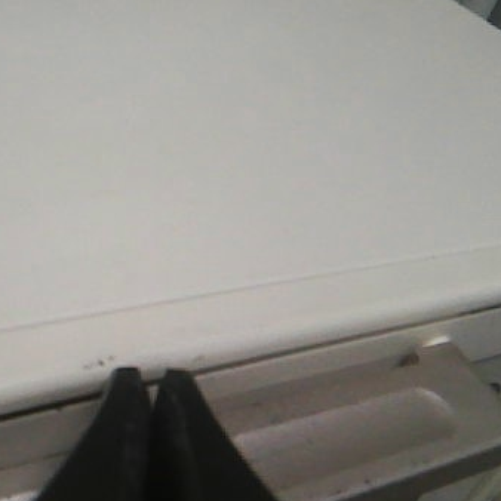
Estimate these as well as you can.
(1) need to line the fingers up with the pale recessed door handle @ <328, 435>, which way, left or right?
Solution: Right
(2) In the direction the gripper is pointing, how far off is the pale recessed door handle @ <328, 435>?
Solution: About 1.4cm
